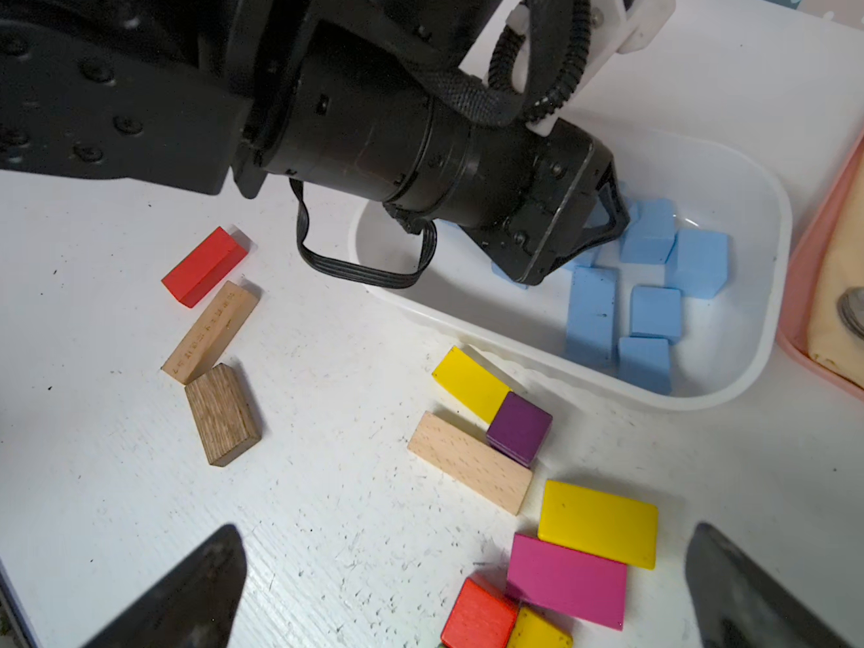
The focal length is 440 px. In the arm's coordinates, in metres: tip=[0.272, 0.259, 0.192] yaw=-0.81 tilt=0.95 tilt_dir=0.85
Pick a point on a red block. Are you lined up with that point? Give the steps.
Red block: pixel (204, 268)
Spot straight below the gripper: (504, 546)
Offset right in the image ~ -0.231 m
Offset up in the image ~ 0.180 m
Image right, in the arm's axes = (cos(yaw), sin(yaw)) = (cos(-0.81), sin(-0.81)) = (0.689, -0.724)
Image up, in the arm's axes = (-sin(yaw), cos(yaw)) = (0.724, 0.689)
Move = offset right * image right + offset up * image up = -0.231 * (0.689, -0.724) + 0.180 * (0.724, 0.689) = (-0.029, 0.291) m
Goal = tip + move = (0.272, 0.259) + (-0.029, 0.291) = (0.243, 0.550) m
Distance to move = sqrt((-0.029)**2 + 0.291**2) = 0.292 m
Lined up (within 0.02 m)? 0.292 >= 0.02, so no
